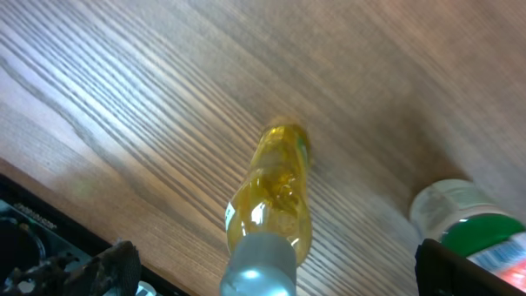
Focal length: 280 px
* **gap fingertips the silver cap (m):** 0.019
